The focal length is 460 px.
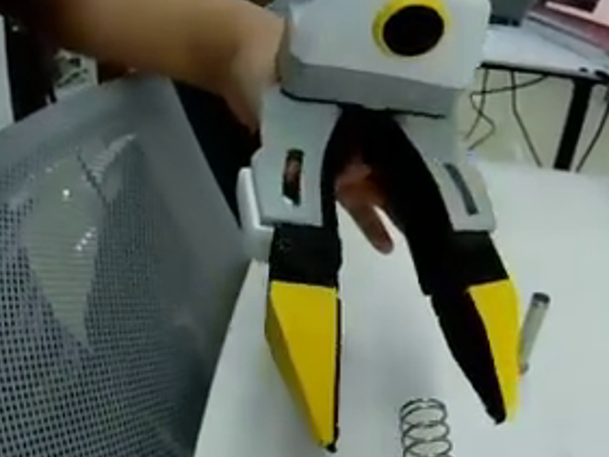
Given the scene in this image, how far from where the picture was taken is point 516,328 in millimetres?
142

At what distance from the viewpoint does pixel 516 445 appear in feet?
0.682

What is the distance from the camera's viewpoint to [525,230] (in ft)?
1.356

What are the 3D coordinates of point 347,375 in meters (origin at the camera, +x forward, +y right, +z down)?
(0.263, 0.025, 0.087)

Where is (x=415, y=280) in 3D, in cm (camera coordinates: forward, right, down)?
(34.4, 8.5, 4.0)

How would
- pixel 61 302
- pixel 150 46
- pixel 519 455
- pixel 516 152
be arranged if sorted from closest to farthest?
pixel 519 455
pixel 61 302
pixel 150 46
pixel 516 152

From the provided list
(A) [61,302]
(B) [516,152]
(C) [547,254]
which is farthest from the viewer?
(B) [516,152]

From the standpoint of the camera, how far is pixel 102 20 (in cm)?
26.1

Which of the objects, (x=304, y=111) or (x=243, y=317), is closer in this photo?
(x=304, y=111)

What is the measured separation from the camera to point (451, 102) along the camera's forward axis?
0.588ft

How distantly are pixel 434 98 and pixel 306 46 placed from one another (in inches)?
2.22

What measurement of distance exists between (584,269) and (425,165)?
277 mm

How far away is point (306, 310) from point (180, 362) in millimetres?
175

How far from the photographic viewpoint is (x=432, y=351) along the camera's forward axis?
0.276 metres

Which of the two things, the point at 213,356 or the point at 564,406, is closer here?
the point at 564,406

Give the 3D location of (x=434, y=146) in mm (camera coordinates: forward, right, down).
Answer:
(179, 51, -34)

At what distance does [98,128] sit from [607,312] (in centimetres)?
39.4

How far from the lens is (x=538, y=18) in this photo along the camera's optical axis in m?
0.715

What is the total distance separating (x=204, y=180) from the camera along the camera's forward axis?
36.1cm

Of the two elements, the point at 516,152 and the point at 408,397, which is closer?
the point at 408,397

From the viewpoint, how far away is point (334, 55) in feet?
0.521

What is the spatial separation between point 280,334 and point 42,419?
14.9 centimetres

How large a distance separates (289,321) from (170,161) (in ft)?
0.762
